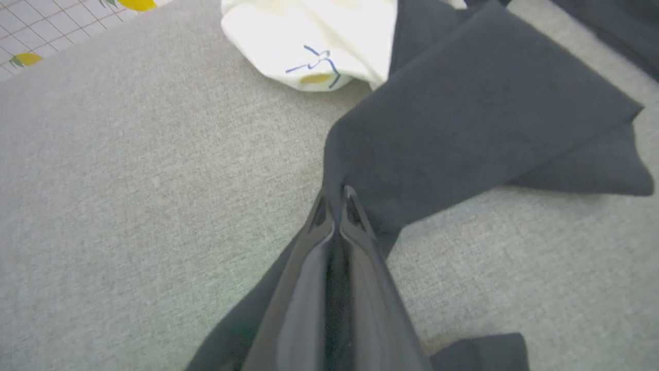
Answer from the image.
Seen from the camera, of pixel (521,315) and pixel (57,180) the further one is pixel (57,180).
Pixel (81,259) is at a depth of 14.0 cm.
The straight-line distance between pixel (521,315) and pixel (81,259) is 22.7 cm.
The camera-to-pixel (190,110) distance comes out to 17.4 cm.
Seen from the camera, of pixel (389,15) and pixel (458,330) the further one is pixel (389,15).
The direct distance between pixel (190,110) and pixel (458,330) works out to 19.8 cm.
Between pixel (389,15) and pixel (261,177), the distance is 10.9 cm.
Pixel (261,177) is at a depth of 14.3 cm.
